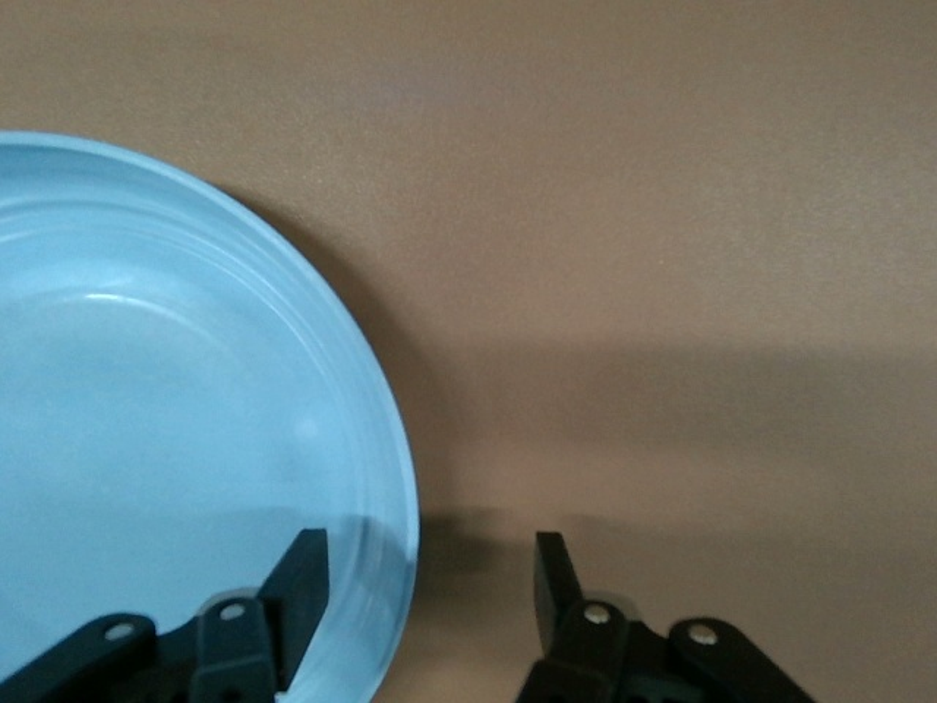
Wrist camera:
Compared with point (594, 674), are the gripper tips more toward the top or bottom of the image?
top
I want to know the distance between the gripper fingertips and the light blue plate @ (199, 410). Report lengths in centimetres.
7.9 cm
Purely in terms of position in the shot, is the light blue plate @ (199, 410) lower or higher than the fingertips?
higher
